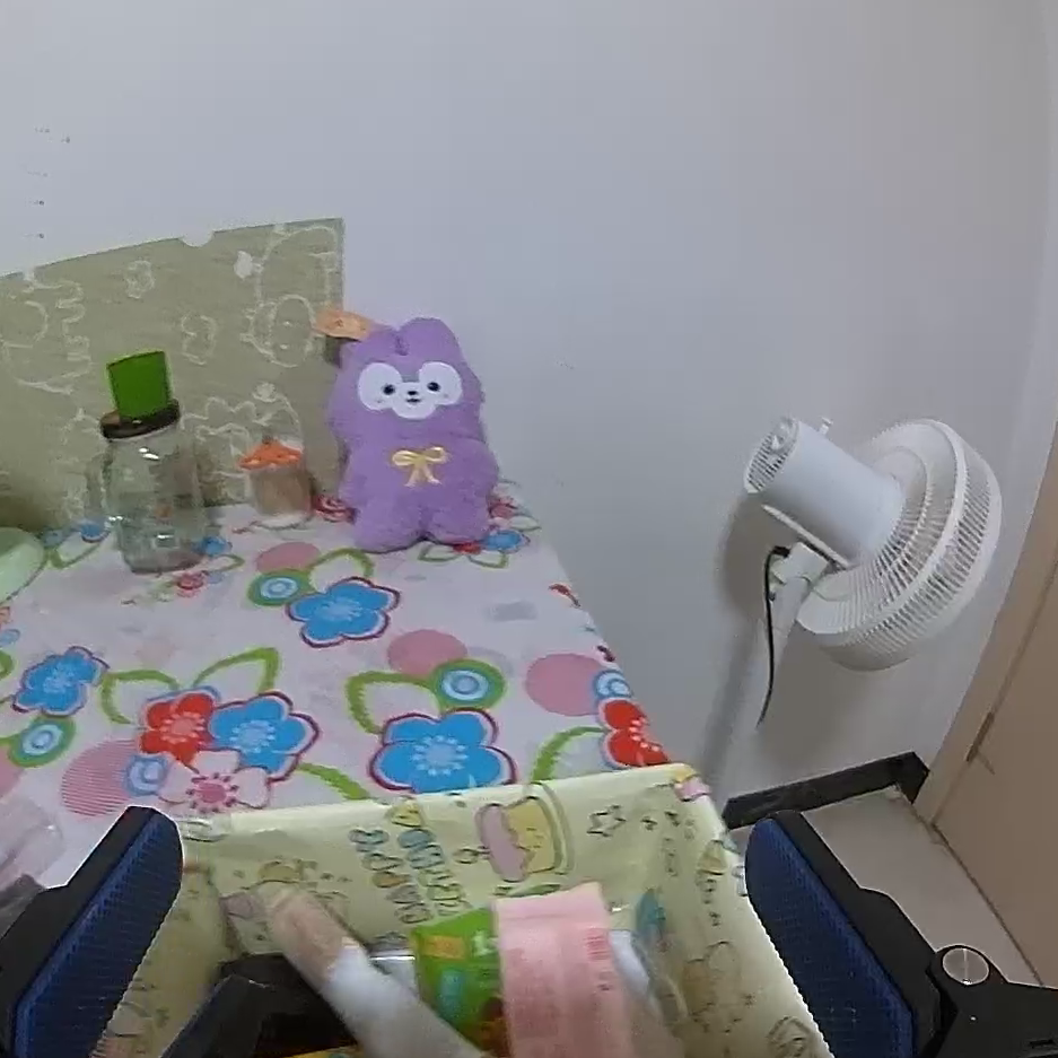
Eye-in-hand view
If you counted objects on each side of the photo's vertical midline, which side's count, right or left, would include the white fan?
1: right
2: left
1: right

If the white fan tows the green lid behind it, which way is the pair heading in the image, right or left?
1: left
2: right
2: right

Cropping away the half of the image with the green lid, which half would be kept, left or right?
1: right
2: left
1: right

